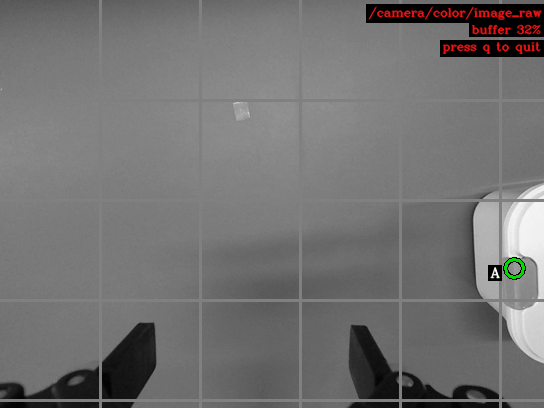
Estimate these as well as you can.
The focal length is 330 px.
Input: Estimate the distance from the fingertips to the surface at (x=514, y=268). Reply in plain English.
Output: Close to 0.384 m.
